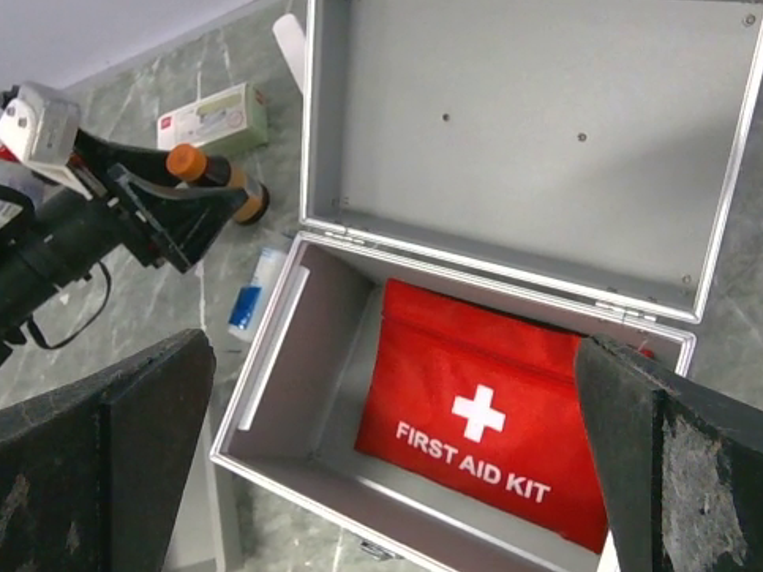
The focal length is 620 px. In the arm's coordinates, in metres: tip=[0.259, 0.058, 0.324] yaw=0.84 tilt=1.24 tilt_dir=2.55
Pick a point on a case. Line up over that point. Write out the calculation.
Case: at (525, 136)
Where the gripper would land: (587, 434)
Offset right in the image ≈ -0.004 m
Offset up in the image ≈ 0.162 m
Image right, in the arm's axes = (cos(yaw), sin(yaw)) = (cos(0.84), sin(0.84)) = (0.667, 0.745)
Image up, in the arm's axes = (-sin(yaw), cos(yaw)) = (-0.745, 0.667)
Move = offset right * image right + offset up * image up = -0.004 * (0.667, 0.745) + 0.162 * (-0.745, 0.667) = (-0.123, 0.105) m
Target = tip + move = (0.259, 0.058) + (-0.123, 0.105) = (0.136, 0.163) m
Length of the move = sqrt((-0.123)^2 + 0.105^2) = 0.162 m
Already lined up (within 0.02 m)? 0.162 >= 0.02, so no
